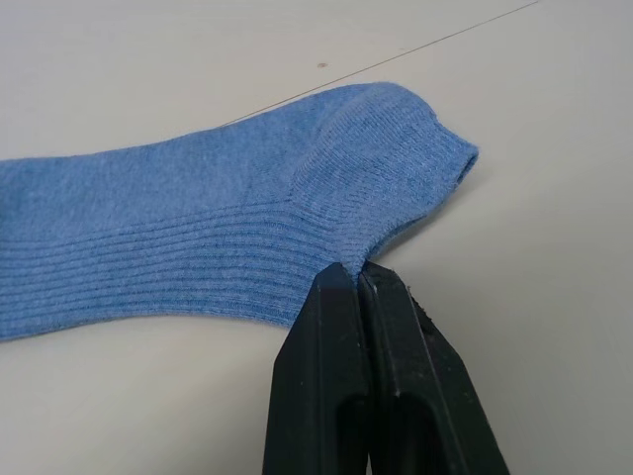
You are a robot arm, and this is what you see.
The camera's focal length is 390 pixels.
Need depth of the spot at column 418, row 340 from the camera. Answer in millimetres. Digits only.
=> 64
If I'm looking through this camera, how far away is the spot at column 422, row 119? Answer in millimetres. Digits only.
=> 114
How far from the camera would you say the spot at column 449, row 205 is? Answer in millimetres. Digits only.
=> 112
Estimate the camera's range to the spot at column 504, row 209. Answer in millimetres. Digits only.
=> 112
